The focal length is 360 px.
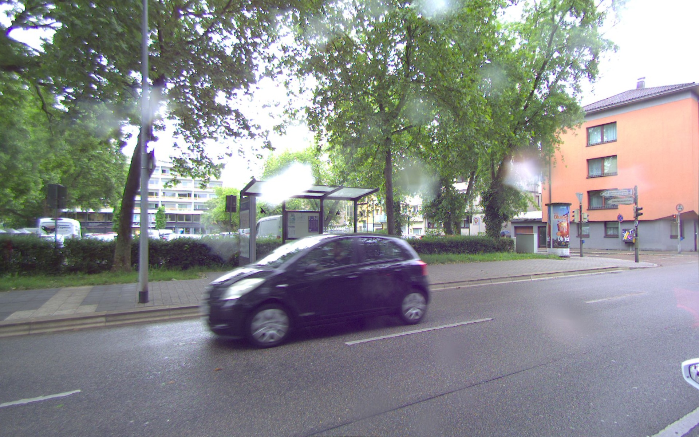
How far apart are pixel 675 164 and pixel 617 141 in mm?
4429

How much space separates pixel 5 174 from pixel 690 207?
45.0 meters

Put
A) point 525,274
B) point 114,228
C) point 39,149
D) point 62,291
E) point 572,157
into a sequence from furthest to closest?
point 572,157
point 39,149
point 525,274
point 114,228
point 62,291

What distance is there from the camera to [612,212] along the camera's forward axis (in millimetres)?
30760

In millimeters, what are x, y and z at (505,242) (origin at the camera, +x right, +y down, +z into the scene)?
(9381, 1245, 21921)

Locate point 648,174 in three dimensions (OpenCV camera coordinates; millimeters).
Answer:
(23684, -3601, 28659)

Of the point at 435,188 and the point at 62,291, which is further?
the point at 435,188

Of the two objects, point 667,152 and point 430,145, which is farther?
point 667,152

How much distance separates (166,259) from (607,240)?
112 feet

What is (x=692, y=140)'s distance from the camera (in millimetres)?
27374

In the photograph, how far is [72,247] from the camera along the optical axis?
37.9 feet

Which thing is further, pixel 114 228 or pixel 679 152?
pixel 679 152

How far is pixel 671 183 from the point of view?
90.2ft

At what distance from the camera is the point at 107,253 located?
11580 mm

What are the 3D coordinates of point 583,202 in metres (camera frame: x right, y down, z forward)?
(21.07, -1.61, 32.63)

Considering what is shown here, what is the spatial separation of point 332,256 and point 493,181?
17.6m

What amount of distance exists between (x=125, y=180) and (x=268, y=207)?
55.9 metres

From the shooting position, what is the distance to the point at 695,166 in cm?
2761

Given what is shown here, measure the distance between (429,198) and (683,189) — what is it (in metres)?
19.4

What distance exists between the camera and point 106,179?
165 ft

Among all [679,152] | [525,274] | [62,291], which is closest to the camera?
[62,291]

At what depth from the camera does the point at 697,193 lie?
96.9 ft

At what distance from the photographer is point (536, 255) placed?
1762 centimetres
